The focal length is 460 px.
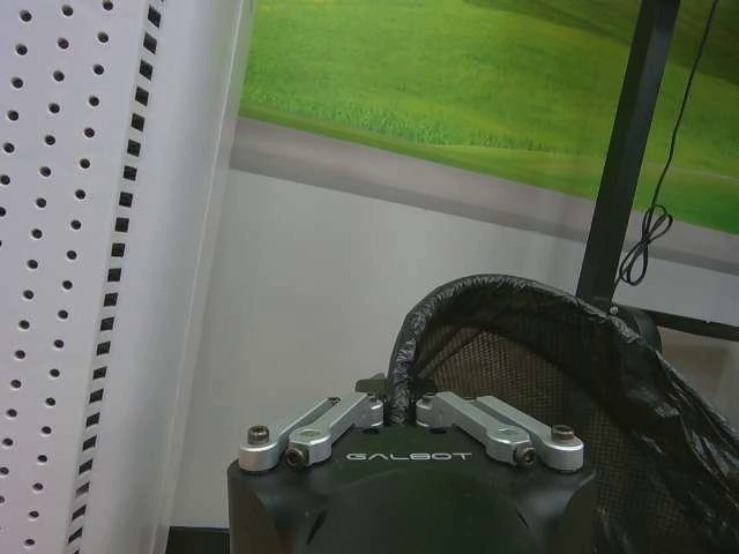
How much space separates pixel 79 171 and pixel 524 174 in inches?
30.51

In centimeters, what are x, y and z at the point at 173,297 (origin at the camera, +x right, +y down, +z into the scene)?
(-13.0, 1.0, 29.9)

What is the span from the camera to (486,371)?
29.6 cm

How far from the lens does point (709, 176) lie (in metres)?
0.947

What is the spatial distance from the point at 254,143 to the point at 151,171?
20.54 inches

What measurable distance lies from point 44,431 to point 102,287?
8.7cm

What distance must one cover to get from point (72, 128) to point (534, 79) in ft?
2.669

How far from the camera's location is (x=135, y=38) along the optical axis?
23.5 centimetres

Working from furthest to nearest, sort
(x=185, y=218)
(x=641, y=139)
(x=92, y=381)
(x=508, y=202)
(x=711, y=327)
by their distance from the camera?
1. (x=508, y=202)
2. (x=641, y=139)
3. (x=711, y=327)
4. (x=185, y=218)
5. (x=92, y=381)

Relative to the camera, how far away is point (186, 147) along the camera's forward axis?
267 mm

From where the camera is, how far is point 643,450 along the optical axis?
0.947 feet

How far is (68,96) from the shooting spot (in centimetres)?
23.1

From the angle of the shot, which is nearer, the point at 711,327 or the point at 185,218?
the point at 185,218

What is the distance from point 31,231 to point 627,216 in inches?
31.25

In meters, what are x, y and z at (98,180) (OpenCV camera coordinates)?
(-0.144, -0.054, 0.239)

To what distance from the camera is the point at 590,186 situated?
0.888 meters

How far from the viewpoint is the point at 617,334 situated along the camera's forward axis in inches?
11.39

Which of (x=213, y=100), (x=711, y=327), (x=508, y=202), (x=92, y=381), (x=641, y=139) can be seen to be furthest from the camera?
(x=508, y=202)

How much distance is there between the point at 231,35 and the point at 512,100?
627 mm

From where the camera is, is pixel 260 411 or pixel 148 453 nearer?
pixel 148 453

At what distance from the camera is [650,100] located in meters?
0.730

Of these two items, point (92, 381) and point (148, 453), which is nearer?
point (92, 381)

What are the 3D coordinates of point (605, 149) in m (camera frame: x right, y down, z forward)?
(0.460, -0.262, 0.888)
